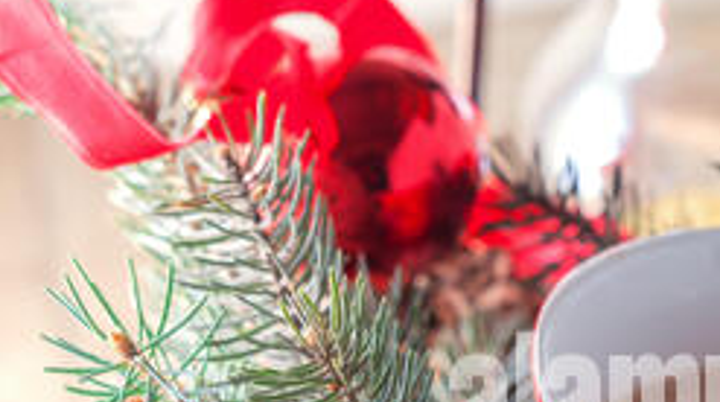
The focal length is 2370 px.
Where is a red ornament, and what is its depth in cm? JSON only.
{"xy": [400, 161], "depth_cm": 51.2}
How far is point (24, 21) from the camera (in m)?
0.456
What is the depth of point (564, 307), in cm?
46.5
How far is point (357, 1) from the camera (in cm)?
51.7
